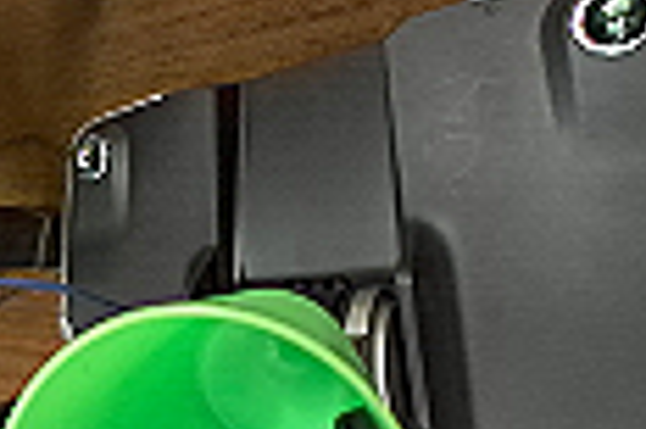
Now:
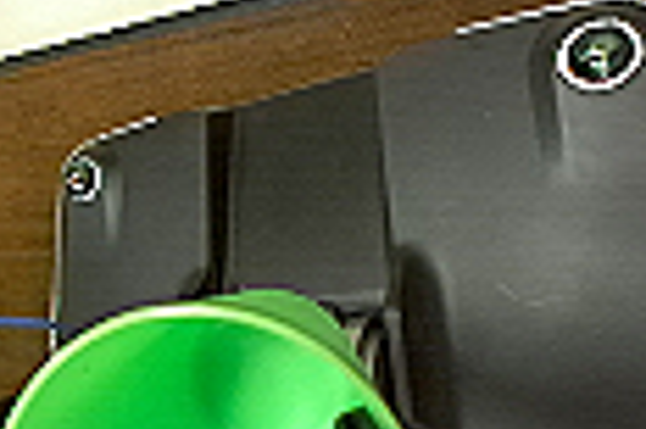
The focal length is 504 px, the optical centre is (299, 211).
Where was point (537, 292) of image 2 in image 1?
[550, 259]
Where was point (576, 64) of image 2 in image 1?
[592, 26]
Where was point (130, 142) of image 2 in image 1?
[137, 119]
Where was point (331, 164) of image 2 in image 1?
[340, 136]
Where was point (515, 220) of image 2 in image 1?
[528, 187]
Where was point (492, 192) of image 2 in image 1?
[505, 160]
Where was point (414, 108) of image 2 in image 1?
[425, 77]
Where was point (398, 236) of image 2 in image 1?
[409, 207]
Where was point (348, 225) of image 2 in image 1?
[358, 197]
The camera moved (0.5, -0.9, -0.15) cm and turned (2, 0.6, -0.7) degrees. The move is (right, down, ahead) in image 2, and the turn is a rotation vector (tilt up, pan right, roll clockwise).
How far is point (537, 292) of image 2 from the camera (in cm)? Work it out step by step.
Match in image 1: (550, 259)
Lens distortion: small
With the camera's turn undone = (550, 259) rotated by (-2, -0.6, 0.7) degrees = (544, 280)
Shift in y = 280 − 292 = -12 px
Pixels from centre = 280 − 211 = 69 px
Depth = (focal length × move down − pixels from centre × move ahead) ÷ shift = (504 × (-0.9) − 69 × (-0.15)) ÷ (-12) = (-453.6 − (-10.35)) ÷ (-12) = -443.25 ÷ (-12) = 36.9 cm
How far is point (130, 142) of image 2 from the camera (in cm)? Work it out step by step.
Match in image 1: (137, 119)
Lens distortion: small
With the camera's turn undone = (137, 119) rotated by (-2, -0.6, 0.7) degrees = (133, 135)
Shift in y = 135 − 142 = -7 px, too small to triangulate
Depth by eye ≈ 59.7 cm
